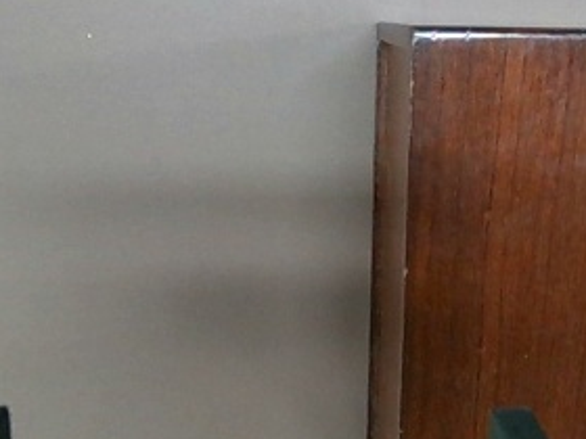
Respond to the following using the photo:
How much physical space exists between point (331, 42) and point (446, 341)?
25.4 centimetres

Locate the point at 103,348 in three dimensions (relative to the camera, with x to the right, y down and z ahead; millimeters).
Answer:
(-140, 94, 614)

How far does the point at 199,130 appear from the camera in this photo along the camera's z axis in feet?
1.89

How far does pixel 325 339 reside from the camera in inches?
24.00

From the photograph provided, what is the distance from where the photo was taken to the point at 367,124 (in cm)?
57.2

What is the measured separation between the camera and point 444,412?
395 mm

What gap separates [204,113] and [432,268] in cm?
25.1

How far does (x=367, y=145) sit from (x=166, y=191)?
0.15 meters

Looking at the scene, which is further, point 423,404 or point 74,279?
point 74,279

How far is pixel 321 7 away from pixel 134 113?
5.97 inches

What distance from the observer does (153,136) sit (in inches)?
22.68

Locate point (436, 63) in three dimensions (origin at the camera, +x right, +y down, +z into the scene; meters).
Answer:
(0.064, -0.070, 0.355)

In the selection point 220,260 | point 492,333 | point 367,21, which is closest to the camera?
point 492,333

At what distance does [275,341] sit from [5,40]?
0.29 meters

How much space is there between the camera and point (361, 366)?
2.014 ft

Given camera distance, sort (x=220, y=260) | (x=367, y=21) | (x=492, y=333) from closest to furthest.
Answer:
1. (x=492, y=333)
2. (x=367, y=21)
3. (x=220, y=260)

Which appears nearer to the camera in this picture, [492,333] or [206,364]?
[492,333]

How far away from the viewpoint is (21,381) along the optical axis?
62.1 centimetres

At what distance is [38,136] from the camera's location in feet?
1.89

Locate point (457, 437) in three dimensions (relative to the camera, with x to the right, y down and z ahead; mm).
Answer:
(78, 103, 398)

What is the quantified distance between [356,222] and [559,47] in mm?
258

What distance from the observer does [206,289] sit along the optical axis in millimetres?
602

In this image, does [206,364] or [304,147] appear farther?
[206,364]
